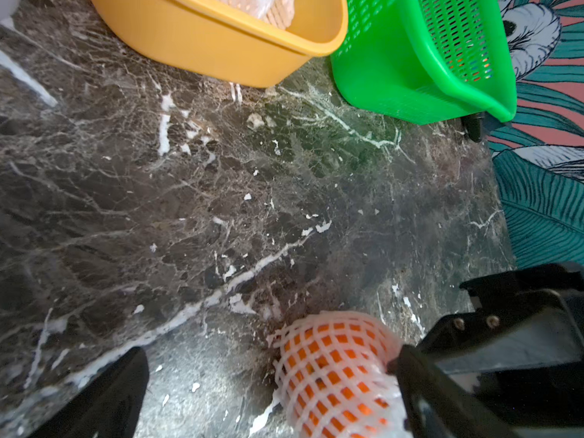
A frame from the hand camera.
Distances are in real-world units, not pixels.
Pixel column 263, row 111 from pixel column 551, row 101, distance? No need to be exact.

approximately 69 cm

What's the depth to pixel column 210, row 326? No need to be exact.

approximately 15 cm

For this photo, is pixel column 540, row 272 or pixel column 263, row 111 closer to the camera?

pixel column 540, row 272

